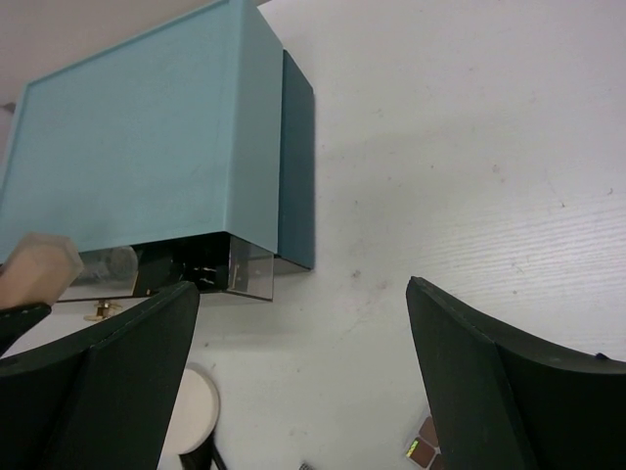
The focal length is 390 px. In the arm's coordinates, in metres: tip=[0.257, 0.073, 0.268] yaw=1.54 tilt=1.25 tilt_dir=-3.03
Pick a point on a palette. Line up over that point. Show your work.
Palette: pixel (423, 452)
Going straight down, the gripper lands at: (420, 340)
Offset right in the picture ≈ -0.007 m
Offset up in the picture ≈ -0.094 m
Picture right, in the arm's axes = (cos(yaw), sin(yaw)) = (cos(1.54), sin(1.54)) = (0.031, 1.000)
Picture up, in the arm's axes = (-sin(yaw), cos(yaw)) = (-1.000, 0.031)
Move = offset right * picture right + offset up * picture up = -0.007 * (0.031, 1.000) + (-0.094) * (-1.000, 0.031) = (0.094, -0.010) m
Goal = tip + move = (0.257, 0.073) + (0.094, -0.010) = (0.351, 0.063) m
Distance to move = sqrt(0.094^2 + (-0.010)^2) = 0.095 m
Lined up before moving (within 0.02 m)? 0.095 >= 0.02, so no
